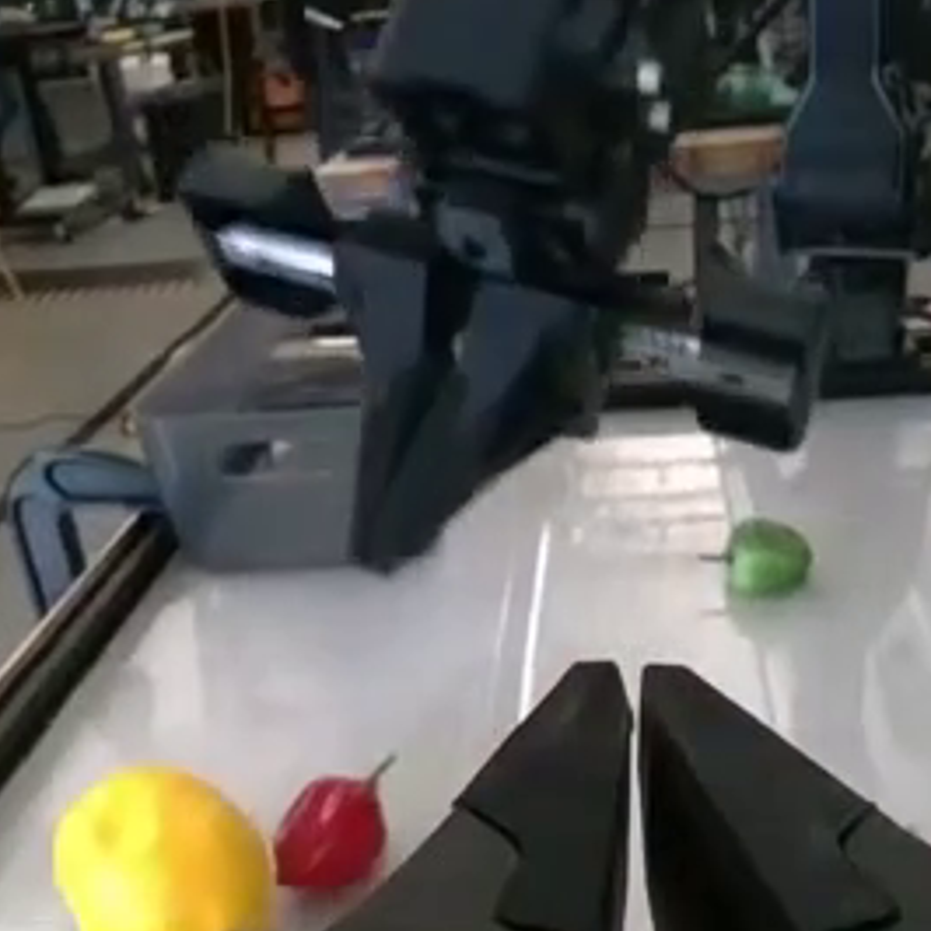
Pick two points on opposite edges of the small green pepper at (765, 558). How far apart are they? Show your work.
Physical span ≈ 3.6 cm
Edge pixels: (722, 558), (810, 558)
Span in the image = 810 - 722 = 88 px
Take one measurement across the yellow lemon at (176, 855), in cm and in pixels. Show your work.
Physical span ≈ 5.6 cm
Edge pixels: (54, 855), (267, 855)
Span in the image = 267 - 54 = 213 px
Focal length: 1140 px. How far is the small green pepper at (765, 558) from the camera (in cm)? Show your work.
Distance from the camera = focal length * physical span / span in the image = 1140 * 3.6 / 88 = 46.6 cm
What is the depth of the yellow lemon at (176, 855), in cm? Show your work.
Distance from the camera = focal length * physical span / span in the image = 1140 * 5.6 / 213 = 30.0 cm
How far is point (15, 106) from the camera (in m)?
4.828
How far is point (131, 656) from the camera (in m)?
0.472
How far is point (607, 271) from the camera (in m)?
0.287
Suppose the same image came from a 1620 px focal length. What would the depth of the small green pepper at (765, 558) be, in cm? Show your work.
Distance from the camera = focal length * physical span / span in the image = 1620 * 3.6 / 88 = 66.3 cm
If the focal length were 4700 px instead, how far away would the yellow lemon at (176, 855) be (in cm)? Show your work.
Distance from the camera = focal length * physical span / span in the image = 4700 * 5.6 / 213 = 123.6 cm
